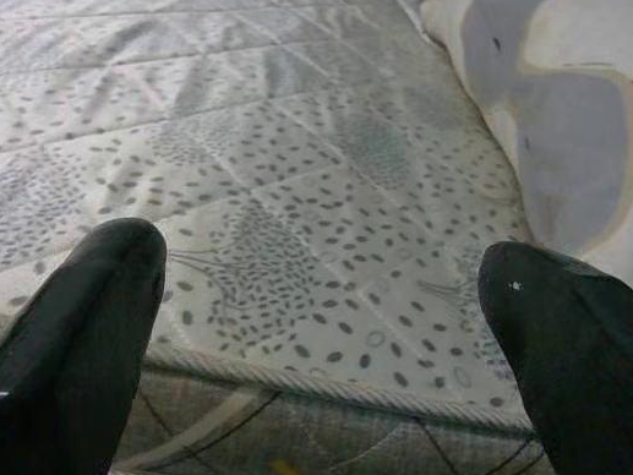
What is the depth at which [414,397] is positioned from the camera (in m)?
0.249

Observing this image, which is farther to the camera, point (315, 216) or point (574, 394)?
point (315, 216)

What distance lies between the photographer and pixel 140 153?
332 millimetres

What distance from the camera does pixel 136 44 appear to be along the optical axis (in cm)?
45.4

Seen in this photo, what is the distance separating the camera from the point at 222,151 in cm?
35.6

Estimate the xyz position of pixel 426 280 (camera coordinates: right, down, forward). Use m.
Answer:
(0.069, 0.027, 0.313)

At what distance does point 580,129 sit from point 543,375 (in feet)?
0.978

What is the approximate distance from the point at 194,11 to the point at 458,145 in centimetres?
32.6

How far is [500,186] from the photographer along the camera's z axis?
0.430 metres

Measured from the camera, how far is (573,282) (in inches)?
3.07

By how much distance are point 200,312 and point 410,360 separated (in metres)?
0.112

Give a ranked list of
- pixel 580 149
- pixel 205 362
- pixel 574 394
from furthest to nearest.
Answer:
pixel 580 149, pixel 205 362, pixel 574 394

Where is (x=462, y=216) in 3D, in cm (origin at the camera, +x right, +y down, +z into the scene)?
(11.0, -1.6, 38.1)

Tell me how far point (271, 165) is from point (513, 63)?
9.12 inches

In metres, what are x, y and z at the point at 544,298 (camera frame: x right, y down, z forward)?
(0.037, 0.010, 0.082)

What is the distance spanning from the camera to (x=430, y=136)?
18.28 inches

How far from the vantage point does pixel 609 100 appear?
326mm

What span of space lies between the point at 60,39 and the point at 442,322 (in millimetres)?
399

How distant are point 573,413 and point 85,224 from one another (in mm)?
262

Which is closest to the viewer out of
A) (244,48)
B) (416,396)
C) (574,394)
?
(574,394)

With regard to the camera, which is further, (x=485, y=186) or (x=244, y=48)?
(x=244, y=48)

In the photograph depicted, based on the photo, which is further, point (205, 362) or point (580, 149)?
point (580, 149)

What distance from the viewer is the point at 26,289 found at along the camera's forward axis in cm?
23.5
